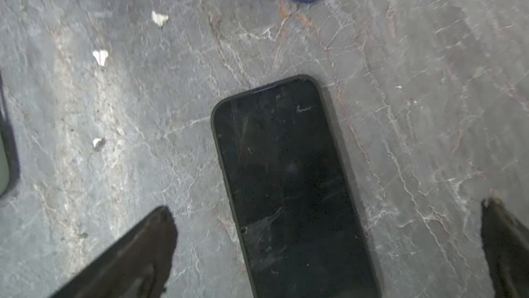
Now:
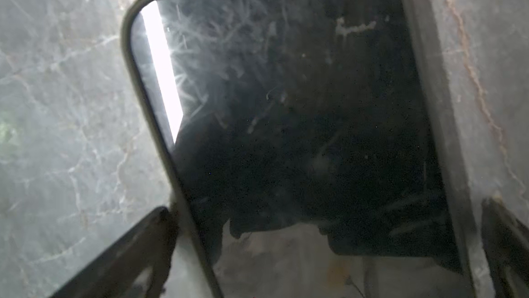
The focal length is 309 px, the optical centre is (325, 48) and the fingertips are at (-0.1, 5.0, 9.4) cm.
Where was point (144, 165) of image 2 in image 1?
[203, 184]
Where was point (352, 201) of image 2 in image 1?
[305, 184]
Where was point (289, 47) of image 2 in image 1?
[279, 117]
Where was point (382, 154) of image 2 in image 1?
[317, 161]
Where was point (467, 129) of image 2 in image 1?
[352, 153]
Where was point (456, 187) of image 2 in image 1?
[350, 181]
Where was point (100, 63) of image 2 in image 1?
[188, 133]
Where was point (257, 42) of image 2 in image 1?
[266, 116]
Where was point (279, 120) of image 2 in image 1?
[275, 148]
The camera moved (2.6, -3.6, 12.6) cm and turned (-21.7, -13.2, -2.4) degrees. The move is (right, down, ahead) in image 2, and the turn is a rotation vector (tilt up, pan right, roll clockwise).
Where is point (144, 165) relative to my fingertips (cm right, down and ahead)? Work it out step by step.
In image 1: (203, 184)
Lens distortion: small
With the camera's turn undone = (203, 184) rotated by (21.7, 13.2, 2.4) degrees = (284, 52)
Parallax in x = 284 − 144 = 140 px
Pixels from centre = 284 − 325 = -41 px
Depth = (focal length × move right − pixels from centre × move ahead) ÷ parallax = (309 × 2.6 − (-41) × 12.6) ÷ 140 = (803.4 − (-516.6)) ÷ 140 = 1320 ÷ 140 = 9.4 cm
Right of the camera ≈ -5.6 cm
Down from the camera ≈ 3.3 cm
Offset = (right, down, depth) − fingertips = (-5.6, 3.3, 9.4) − (-0.1, 5.0, 9.4) = (-5.5, -1.7, 0.0) cm
Between the fingers? no
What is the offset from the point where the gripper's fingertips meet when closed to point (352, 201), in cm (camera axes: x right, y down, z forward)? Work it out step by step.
In image 1: (305, 184)
Lens distortion: small
With the camera's turn undone = (305, 184) rotated by (21.7, 13.2, 2.4) degrees = (373, 60)
Parallax in y = 60 − 201 = -141 px
Pixels from centre = 60 − 48 = 12 px
Depth = (focal length × move down − pixels from centre × move ahead) ÷ parallax = (309 × (-3.6) − 12 × 12.6) ÷ (-141) = (-1112.4 − 151.2) ÷ (-141) = -1263.6 ÷ (-141) = 9.0 cm
Right of the camera ≈ 0.8 cm
Down from the camera ≈ 4.1 cm
Offset = (right, down, depth) − fingertips = (0.8, 4.1, 9.0) − (-0.1, 5.0, 9.4) = (0.9, -0.9, -0.4) cm
Between the fingers? maybe
